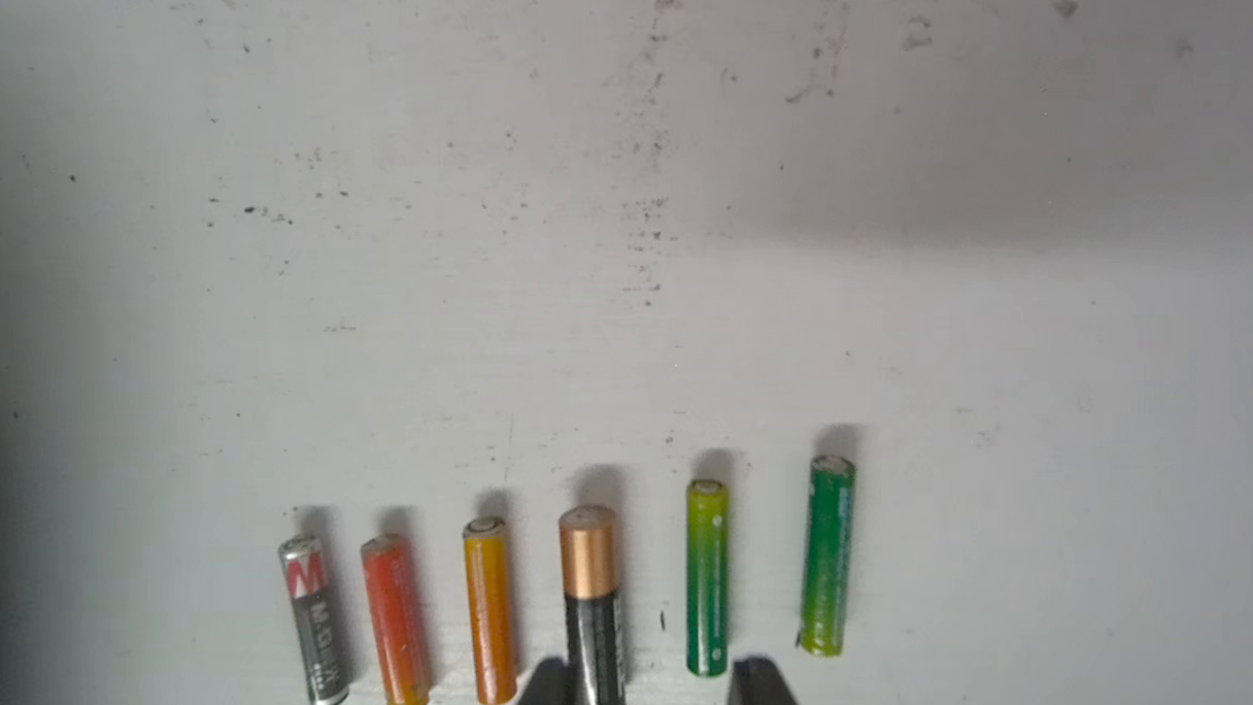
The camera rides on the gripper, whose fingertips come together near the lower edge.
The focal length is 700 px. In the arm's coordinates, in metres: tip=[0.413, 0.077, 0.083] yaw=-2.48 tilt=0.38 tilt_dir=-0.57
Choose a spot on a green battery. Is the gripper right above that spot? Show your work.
Green battery: pixel (832, 475)
Going straight down, the gripper lands at: (677, 499)
Error right in the picture ≈ 0.035 m
Error up in the picture ≈ 0.009 m
Picture right, in the arm's axes = (cos(yaw), sin(yaw)) = (cos(-2.48), sin(-2.48)) = (-0.789, -0.614)
Picture up, in the arm's axes = (-sin(yaw), cos(yaw)) = (0.614, -0.789)
Move = error right * picture right + error up * picture up = 0.035 * (-0.789, -0.614) + 0.009 * (0.614, -0.789) = (-0.022, -0.029) m
Goal = tip + move = (0.413, 0.077) + (-0.022, -0.029) = (0.391, 0.048) m
Length of the move = sqrt((-0.022)^2 + (-0.029)^2) = 0.036 m
Lined up (within 0.02 m)? 0.036 >= 0.02, so no
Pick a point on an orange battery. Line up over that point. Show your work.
Orange battery: pixel (384, 552)
Going straight down, the gripper lands at: (677, 499)
Error right in the picture ≈ -0.074 m
Error up in the picture ≈ -0.016 m
Picture right, in the arm's axes = (cos(yaw), sin(yaw)) = (cos(-2.48), sin(-2.48)) = (-0.789, -0.614)
Picture up, in the arm's axes = (-sin(yaw), cos(yaw)) = (0.614, -0.789)
Move = error right * picture right + error up * picture up = -0.074 * (-0.789, -0.614) + (-0.016) * (0.614, -0.789) = (0.049, 0.058) m
Goal = tip + move = (0.413, 0.077) + (0.049, 0.058) = (0.462, 0.135) m
Length of the move = sqrt(0.049^2 + 0.058^2) = 0.076 m
Lined up to begin with (within 0.02 m)? 0.076 >= 0.02, so no
